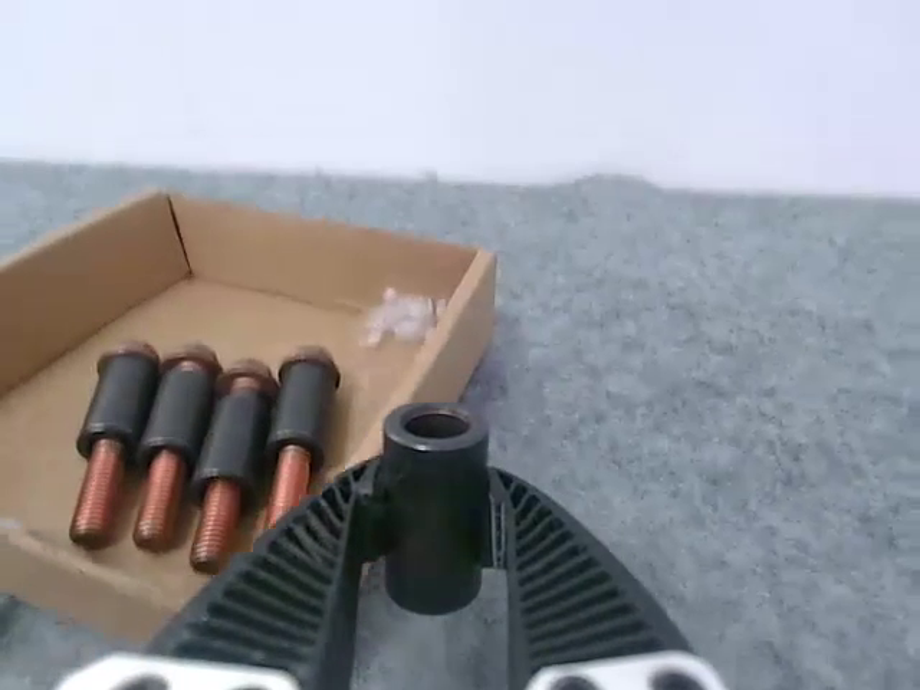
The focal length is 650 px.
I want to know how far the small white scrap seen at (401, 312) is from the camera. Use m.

0.255 metres

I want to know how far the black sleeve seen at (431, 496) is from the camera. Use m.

0.106 metres

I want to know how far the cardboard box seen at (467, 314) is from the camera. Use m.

0.215 metres

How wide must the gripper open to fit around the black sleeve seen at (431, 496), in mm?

18 millimetres

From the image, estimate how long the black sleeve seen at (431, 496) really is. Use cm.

3.7 centimetres

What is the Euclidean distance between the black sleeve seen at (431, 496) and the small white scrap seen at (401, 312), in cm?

15.5 centimetres

